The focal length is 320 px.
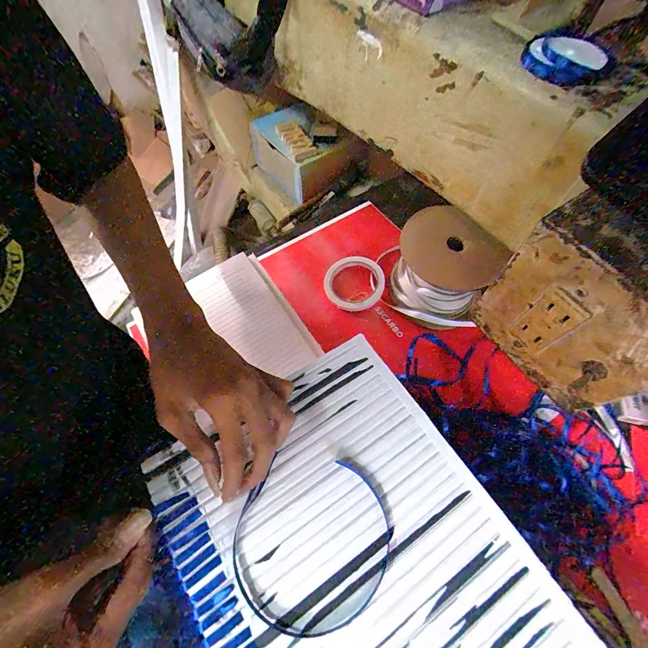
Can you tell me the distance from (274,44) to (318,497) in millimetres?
622

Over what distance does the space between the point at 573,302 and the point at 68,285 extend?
15.62 inches

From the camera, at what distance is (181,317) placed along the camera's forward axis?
0.29 meters

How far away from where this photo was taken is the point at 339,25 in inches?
14.86

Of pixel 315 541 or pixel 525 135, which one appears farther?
pixel 525 135

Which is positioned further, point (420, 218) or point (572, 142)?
point (420, 218)

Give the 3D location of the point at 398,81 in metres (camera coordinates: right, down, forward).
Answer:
(0.081, -0.264, 0.352)

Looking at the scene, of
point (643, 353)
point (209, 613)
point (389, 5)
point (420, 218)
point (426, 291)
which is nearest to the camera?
point (643, 353)

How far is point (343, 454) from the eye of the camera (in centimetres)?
27.8

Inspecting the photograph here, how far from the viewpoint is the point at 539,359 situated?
10.74 inches

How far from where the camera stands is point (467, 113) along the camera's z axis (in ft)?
1.01

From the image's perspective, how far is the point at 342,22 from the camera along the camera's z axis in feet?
1.22

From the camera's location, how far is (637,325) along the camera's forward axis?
19.3 centimetres

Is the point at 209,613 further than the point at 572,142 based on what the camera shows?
No

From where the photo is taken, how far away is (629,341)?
0.663 ft

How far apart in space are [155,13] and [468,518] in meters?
1.12

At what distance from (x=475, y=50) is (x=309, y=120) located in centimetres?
58.4

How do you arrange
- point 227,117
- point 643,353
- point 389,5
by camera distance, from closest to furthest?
point 643,353 < point 389,5 < point 227,117

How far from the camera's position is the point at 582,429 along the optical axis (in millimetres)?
432

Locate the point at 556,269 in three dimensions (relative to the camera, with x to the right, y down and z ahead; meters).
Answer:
(0.158, -0.037, 0.219)

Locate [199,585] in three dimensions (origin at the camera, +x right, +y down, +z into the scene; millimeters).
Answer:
(-93, 195, 241)

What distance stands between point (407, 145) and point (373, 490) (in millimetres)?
381

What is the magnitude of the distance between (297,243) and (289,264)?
0.163ft
